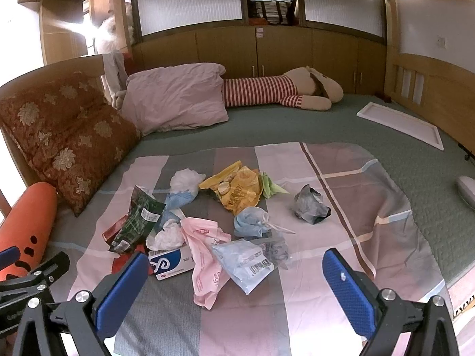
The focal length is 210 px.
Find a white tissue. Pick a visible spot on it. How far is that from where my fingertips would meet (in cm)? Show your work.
Where the fingertips would meet: at (238, 250), depth: about 12.9 cm
White tissue: at (185, 179), depth: about 44.3 cm
Forward = object depth - fingertip depth = 44.3 - 12.9 = 31.4 cm
Right of the fingertips: about -11.1 cm
Down from the fingertips: about -6.5 cm
Total distance = sqrt(forward^2 + right^2 + down^2) = sqrt(31.4^2 + (-11.1)^2 + (-6.5)^2) = 33.9 cm
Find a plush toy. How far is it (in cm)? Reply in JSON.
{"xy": [304, 87], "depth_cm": 94.4}
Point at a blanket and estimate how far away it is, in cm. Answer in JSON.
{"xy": [280, 347], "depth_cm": 21.6}
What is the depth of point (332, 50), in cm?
108.9
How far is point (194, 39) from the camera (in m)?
1.052
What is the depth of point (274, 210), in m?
0.423
